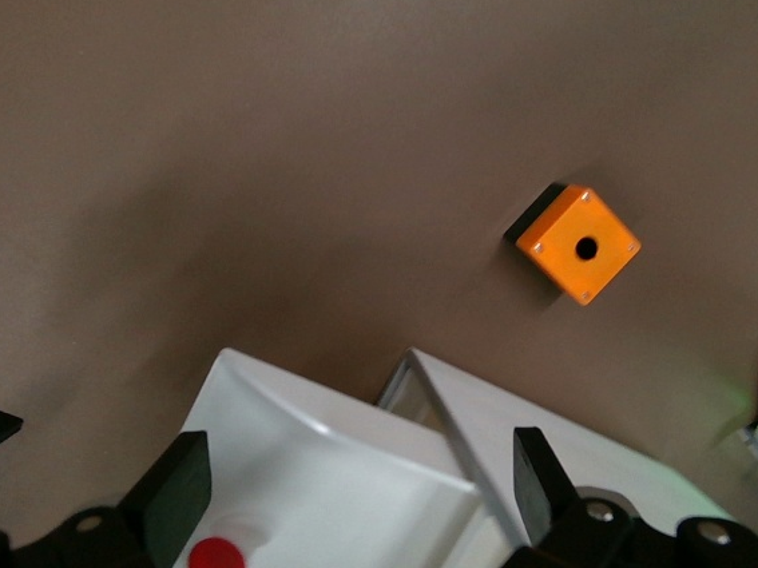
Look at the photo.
Could you tell me the side and height adjustment to line the gripper up with the orange box at pixel (x=582, y=246)? Use centimeters. Round it. Leave out the unit. Use signs: + is right and up. [17, 3]
Could you tell me the side and height adjustment to line the gripper up with the red button at pixel (x=225, y=548)? Use centimeters. Round it. Leave out the unit. Count right and up as positive. [-10, -16]
How much farther forward along the approach axis is the red button at pixel (x=225, y=548) than the fingertips? Use centimeters. Round it. Leave out the unit. 16
What is the remaining forward travel for the fingers to reach the orange box at pixel (x=582, y=246)? Use centimeters. Round it. Leave out the unit. 29
